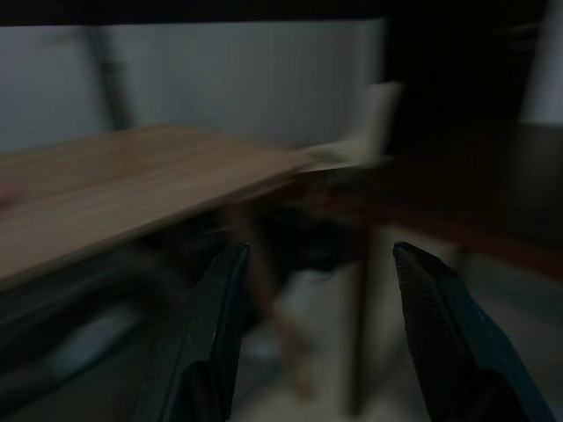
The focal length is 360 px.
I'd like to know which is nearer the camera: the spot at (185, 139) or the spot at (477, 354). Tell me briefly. Should be the spot at (477, 354).
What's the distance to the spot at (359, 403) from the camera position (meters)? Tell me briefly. The depth is 0.791 m.
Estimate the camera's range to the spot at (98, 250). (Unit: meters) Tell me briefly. I'd say 0.457 m.
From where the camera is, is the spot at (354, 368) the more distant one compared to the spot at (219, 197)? yes
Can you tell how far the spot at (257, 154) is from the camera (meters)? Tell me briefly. 0.764 m from the camera.
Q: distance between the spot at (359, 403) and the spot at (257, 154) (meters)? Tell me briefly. Roughly 0.594 m in a straight line.
